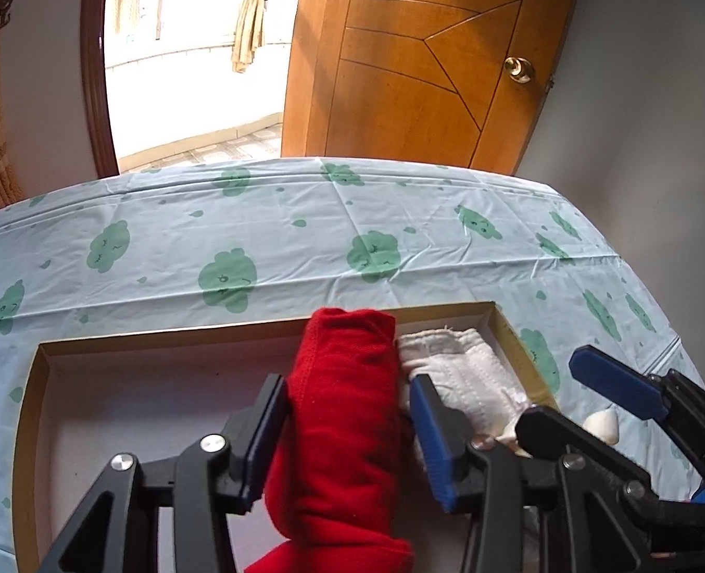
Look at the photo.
[request] Estimate the true distance between the spot at pixel (315, 215) and the rolled red underwear seen at (341, 446).
(A) 22 centimeters
(B) 40 centimeters
(C) 13 centimeters
(D) 7 centimeters
[reply] A
[request] Which one is closer to the lens, the spot at pixel (219, 201) or the spot at pixel (335, 513), in this image?
(A) the spot at pixel (219, 201)
(B) the spot at pixel (335, 513)
[reply] B
[request] Tell me the distance from the viewpoint to the spot at pixel (94, 382).
(A) 3 centimeters
(B) 7 centimeters
(C) 27 centimeters
(D) 13 centimeters
[reply] D
[request] Camera-to-rolled red underwear seen at (341, 446) range?
(A) 2 centimeters
(B) 3 centimeters
(C) 6 centimeters
(D) 9 centimeters
[reply] D
[request] For this image, determine the depth of the spot at pixel (174, 119).
(A) 98 centimeters
(B) 190 centimeters
[reply] B
[request] Work out how far the spot at pixel (335, 513) is from the spot at pixel (219, 201).
(A) 14 centimeters
(B) 57 centimeters
(C) 28 centimeters
[reply] C
